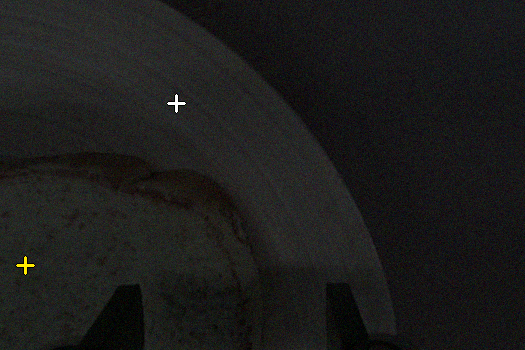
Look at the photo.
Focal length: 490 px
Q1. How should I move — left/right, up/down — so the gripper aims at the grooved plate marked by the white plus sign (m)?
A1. left: 0.017, then up: 0.069

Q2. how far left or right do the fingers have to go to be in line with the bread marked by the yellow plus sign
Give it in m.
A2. left: 0.070

